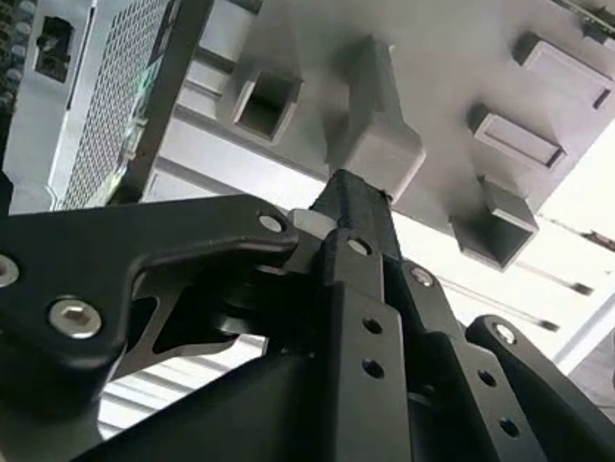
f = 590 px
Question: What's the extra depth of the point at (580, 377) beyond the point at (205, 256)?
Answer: Roughly 1439 mm.

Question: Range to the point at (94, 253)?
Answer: Roughly 87 mm.

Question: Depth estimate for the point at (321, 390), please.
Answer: Roughly 80 mm.

